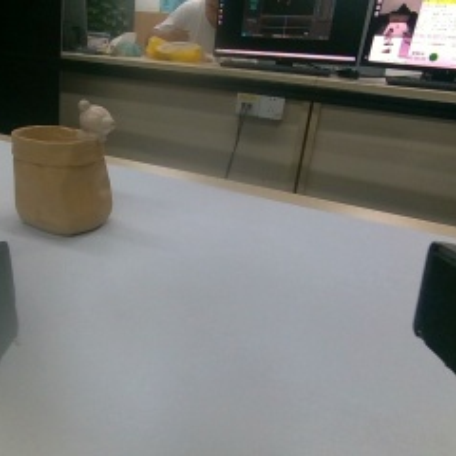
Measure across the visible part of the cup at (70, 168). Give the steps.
Actual span ≈ 7.4 cm
Endpoints: (14, 168), (105, 168)
Span in pixels = 105 - 14 = 91 px
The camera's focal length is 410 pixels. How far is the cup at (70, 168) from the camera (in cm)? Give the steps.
Distance = focal length * actual span / span in pixels = 410 * 7.4 / 91 = 33.3 cm
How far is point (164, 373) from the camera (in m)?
0.211
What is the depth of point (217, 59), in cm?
184.7
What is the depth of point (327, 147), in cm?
145.6
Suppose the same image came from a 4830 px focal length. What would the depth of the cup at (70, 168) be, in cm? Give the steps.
Distance = focal length * actual span / span in pixels = 4830 * 7.4 / 91 = 392.8 cm
